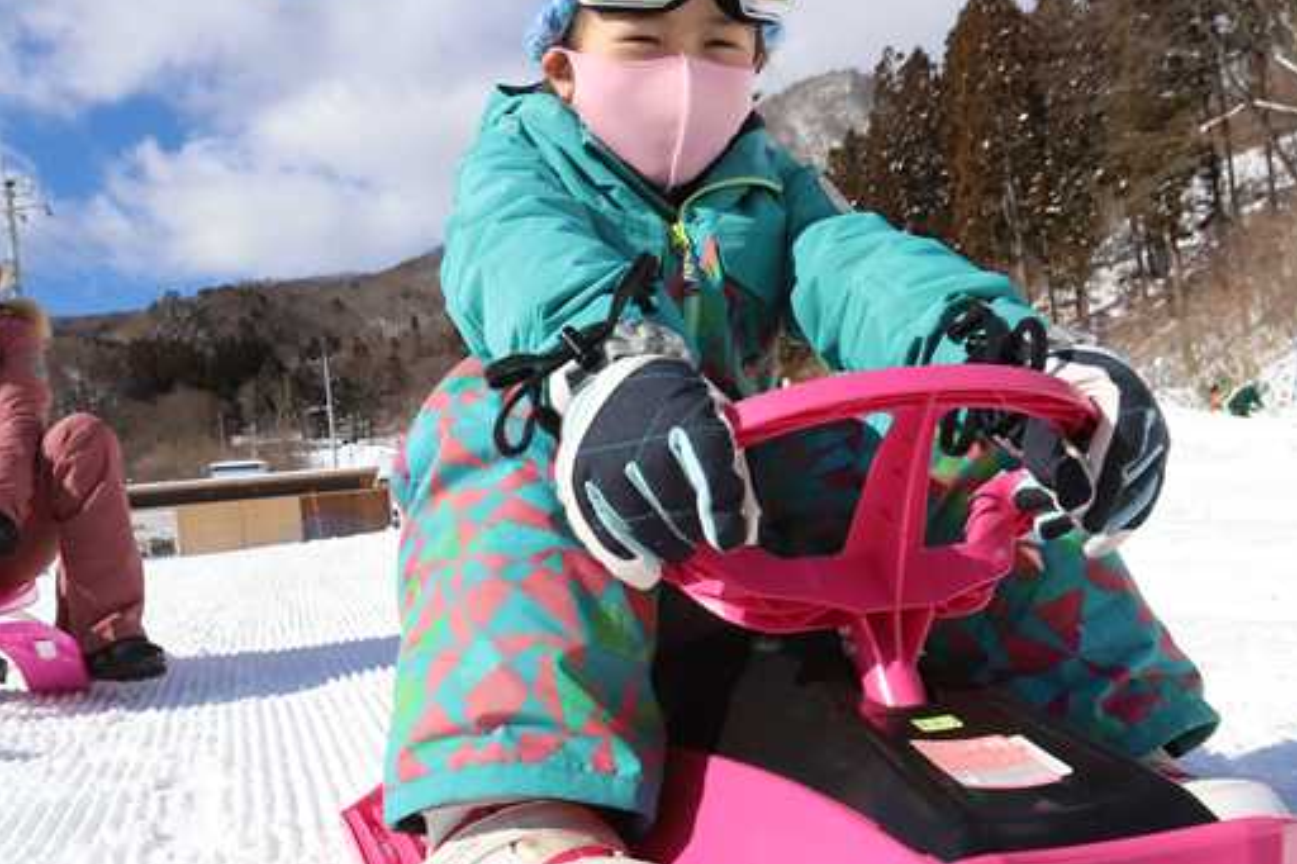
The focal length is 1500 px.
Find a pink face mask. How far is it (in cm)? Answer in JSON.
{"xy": [662, 110], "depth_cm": 114.5}
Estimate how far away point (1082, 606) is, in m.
1.032
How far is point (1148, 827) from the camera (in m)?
0.697
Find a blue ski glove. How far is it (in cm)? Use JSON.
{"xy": [652, 457], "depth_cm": 78.9}
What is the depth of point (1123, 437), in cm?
84.1
